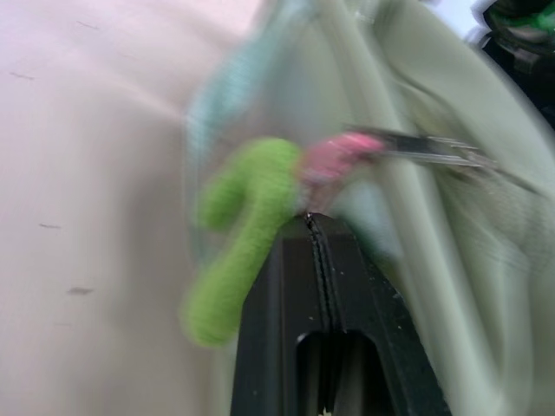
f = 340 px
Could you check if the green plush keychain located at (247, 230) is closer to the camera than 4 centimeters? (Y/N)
N
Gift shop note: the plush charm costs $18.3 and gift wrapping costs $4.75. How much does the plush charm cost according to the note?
The plush charm costs $18.3.
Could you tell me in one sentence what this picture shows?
A black gripper is reaching toward a fuzzy green and pink item with a metal clip, hanging against a pale green fabric item on a light surface.
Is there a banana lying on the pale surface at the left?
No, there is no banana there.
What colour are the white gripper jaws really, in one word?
Black.
